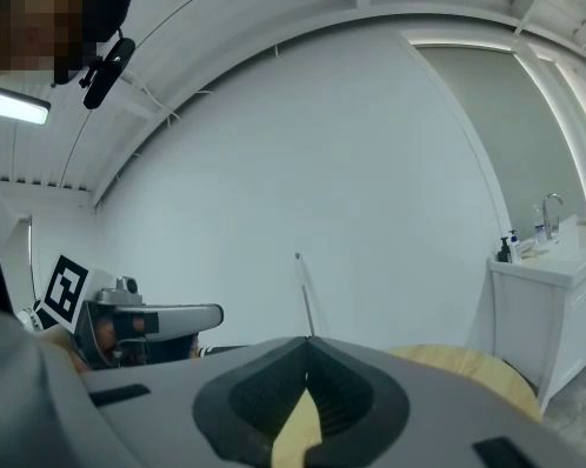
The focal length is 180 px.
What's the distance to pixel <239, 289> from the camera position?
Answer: 44.1 inches.
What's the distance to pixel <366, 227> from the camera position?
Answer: 36.6 inches.
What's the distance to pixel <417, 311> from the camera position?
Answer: 31.5 inches.
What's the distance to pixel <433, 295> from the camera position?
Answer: 30.7 inches.
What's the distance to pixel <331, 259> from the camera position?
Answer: 38.2 inches.
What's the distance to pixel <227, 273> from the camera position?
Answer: 45.5 inches.
